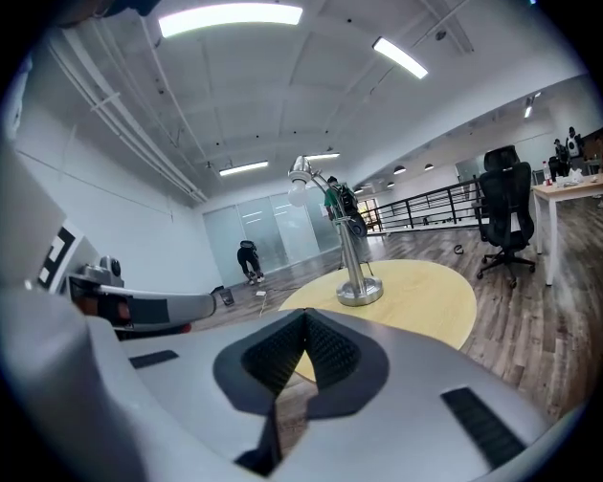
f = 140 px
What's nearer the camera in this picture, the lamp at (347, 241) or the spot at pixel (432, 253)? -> The lamp at (347, 241).
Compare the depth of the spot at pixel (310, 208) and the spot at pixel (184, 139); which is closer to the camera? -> The spot at pixel (184, 139).
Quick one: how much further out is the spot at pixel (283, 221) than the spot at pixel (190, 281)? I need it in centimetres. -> 196 cm.
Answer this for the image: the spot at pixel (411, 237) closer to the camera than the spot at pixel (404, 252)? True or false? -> False.
